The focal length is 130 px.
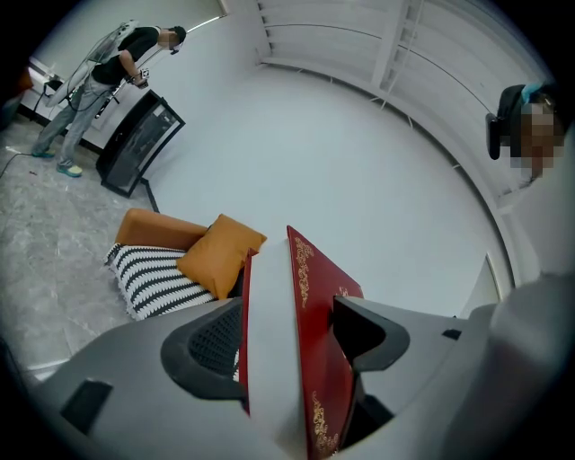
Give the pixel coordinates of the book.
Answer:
(310, 297)

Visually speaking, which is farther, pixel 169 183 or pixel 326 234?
pixel 169 183

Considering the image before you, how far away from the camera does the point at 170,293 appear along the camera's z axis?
0.476 meters

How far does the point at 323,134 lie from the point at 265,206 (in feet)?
2.771

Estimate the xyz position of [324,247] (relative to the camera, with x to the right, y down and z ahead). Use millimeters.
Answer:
(260, 115, 930)

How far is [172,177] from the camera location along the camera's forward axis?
127.5 centimetres

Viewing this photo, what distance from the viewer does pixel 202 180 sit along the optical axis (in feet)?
3.862

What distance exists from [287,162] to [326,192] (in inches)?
16.39

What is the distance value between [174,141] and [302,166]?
190.5cm

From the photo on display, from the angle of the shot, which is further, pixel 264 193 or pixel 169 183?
pixel 169 183

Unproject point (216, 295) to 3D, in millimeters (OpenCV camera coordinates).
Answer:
(-381, 342, 639)

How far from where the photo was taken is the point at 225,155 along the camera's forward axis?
1.174 meters

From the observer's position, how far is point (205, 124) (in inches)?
52.07

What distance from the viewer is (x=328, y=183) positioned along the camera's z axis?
98.9 cm

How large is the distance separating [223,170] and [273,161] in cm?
49.1

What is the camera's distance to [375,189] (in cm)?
92.8

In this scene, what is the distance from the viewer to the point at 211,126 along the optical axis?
4.242 ft

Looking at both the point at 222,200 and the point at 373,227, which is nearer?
the point at 373,227
